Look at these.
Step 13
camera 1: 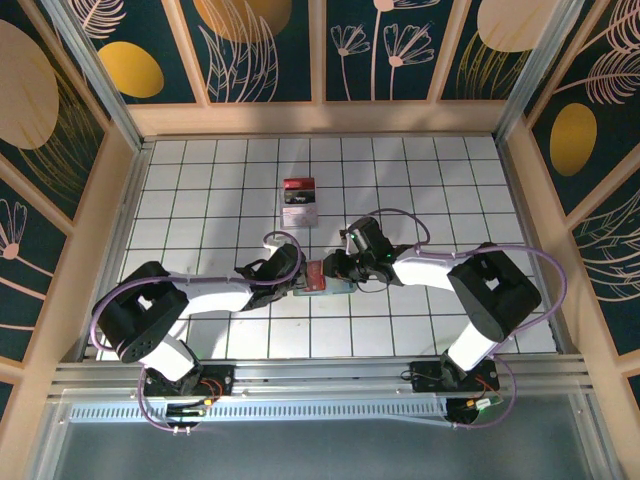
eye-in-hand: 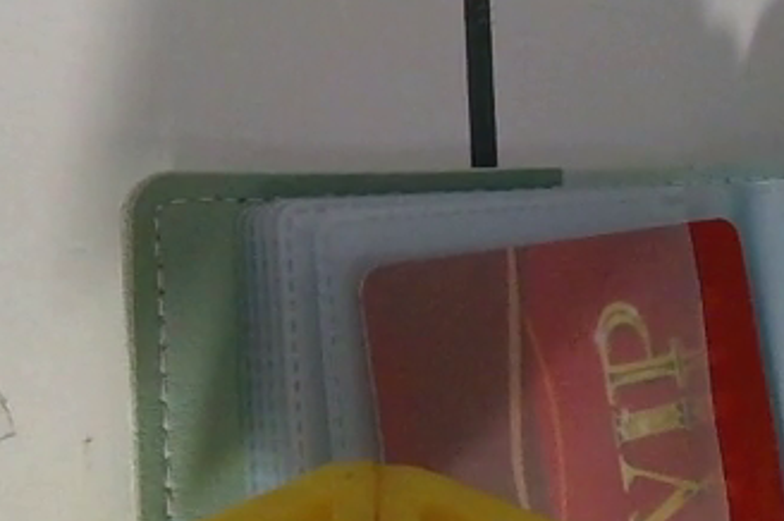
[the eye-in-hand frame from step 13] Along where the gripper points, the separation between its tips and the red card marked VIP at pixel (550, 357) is 0.019 meters.
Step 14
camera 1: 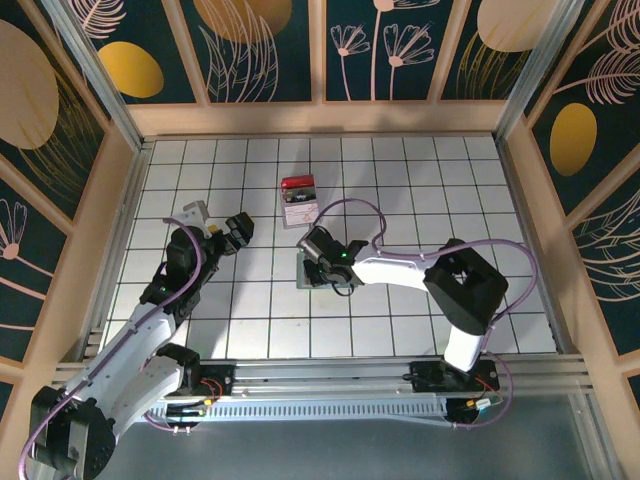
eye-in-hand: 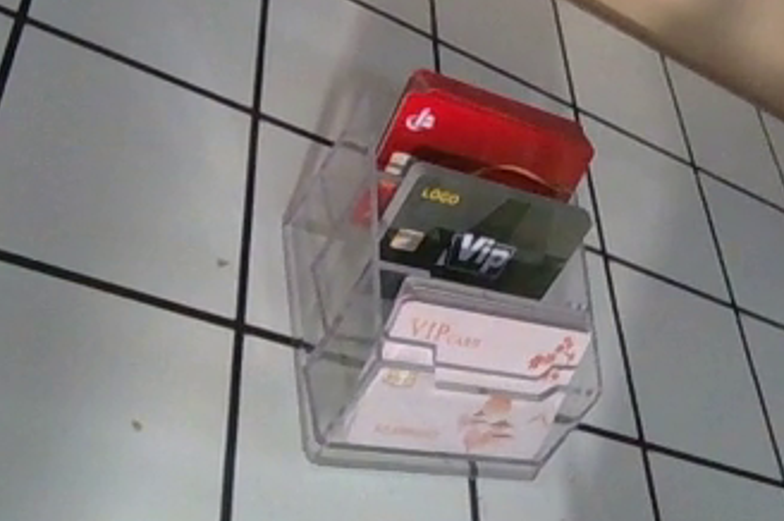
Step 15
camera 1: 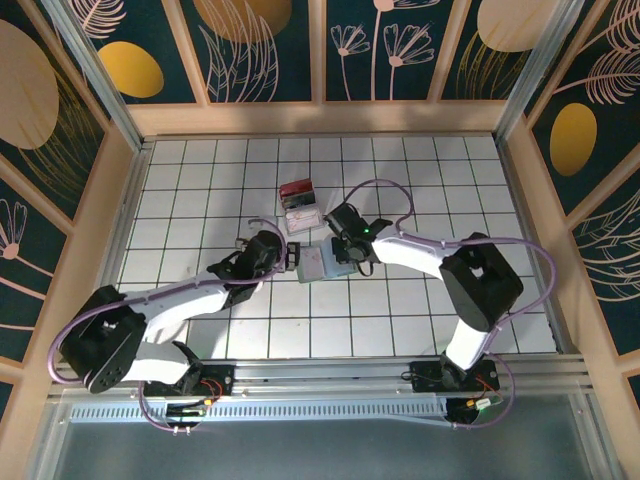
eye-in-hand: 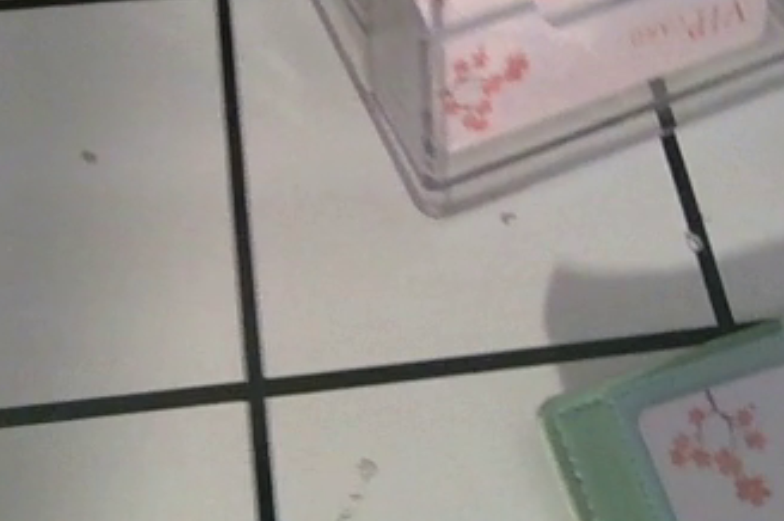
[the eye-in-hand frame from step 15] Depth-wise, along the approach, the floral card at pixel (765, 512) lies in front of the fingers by 0.060 meters.
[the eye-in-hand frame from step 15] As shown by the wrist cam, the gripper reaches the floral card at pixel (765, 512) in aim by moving down.
